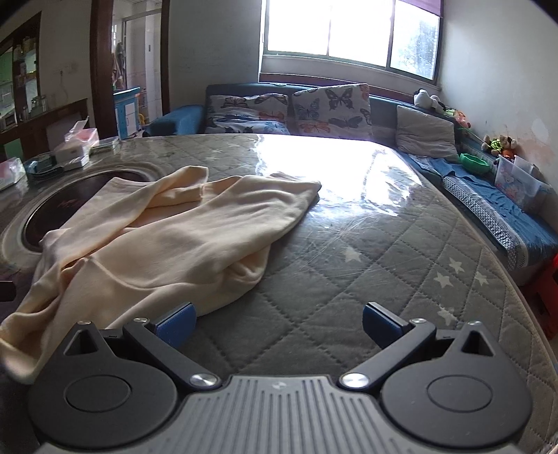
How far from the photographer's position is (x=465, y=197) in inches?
48.72

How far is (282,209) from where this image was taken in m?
0.282

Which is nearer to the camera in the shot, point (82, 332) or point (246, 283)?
point (82, 332)

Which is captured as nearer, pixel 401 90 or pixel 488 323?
pixel 488 323

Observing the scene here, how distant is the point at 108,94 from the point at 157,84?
2.238 meters

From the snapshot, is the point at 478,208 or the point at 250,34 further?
the point at 250,34

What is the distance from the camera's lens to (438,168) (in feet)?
5.008

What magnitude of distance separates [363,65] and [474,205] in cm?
204.4

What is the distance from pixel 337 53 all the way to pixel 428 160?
5.287ft

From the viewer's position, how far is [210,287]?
0.183m

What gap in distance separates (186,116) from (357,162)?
4.508 ft

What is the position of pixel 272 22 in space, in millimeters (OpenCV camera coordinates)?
(-67, -2334, 2019)

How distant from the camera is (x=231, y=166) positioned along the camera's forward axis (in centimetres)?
41.7

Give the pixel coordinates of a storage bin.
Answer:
(516, 185)

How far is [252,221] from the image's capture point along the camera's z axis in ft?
0.819

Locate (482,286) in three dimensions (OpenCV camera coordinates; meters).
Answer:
(0.226, 0.049, 0.220)

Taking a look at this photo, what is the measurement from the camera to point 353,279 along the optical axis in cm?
22.5

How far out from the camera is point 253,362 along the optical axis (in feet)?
0.518
